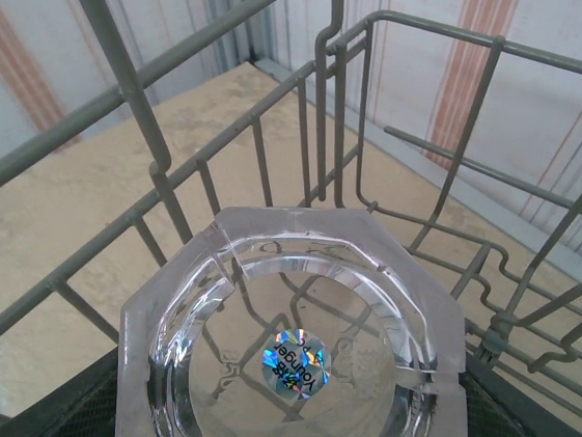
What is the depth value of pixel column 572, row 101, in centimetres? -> roughly 26.9 centimetres
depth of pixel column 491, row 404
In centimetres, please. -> roughly 6.8 centimetres
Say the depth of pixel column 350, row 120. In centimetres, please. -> roughly 42.4 centimetres
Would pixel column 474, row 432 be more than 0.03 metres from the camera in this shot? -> yes
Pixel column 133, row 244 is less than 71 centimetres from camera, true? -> yes
